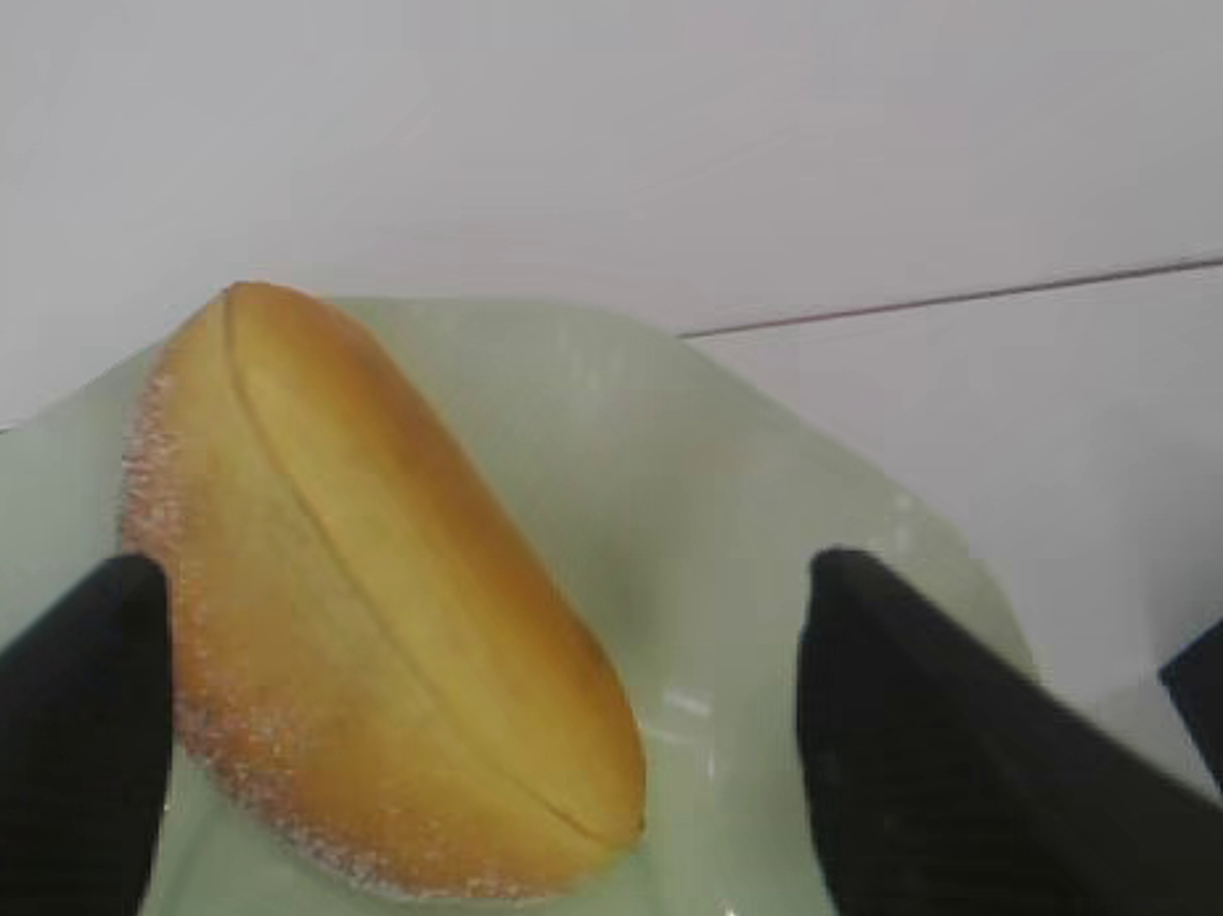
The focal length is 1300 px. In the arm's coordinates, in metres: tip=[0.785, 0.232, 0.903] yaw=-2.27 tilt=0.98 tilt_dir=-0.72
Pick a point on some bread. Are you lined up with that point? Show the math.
Bread: at (398, 692)
Going straight down, the gripper lands at: (455, 896)
Error right in the picture ≈ -0.010 m
Error up in the picture ≈ 0.023 m
Picture right, in the arm's axes = (cos(yaw), sin(yaw)) = (cos(-2.27), sin(-2.27)) = (-0.644, -0.765)
Picture up, in the arm's axes = (-sin(yaw), cos(yaw)) = (0.765, -0.644)
Move = error right × picture right + error up × picture up = -0.010 × (-0.644, -0.765) + 0.023 × (0.765, -0.644) = (0.024, -0.007) m
Goal = tip + move = (0.785, 0.232) + (0.024, -0.007) = (0.809, 0.225) m
Length of the move = √(0.024² + (-0.007)²) = 0.025 m
Lined up (within 0.02 m)? 0.025 ≥ 0.02, so no
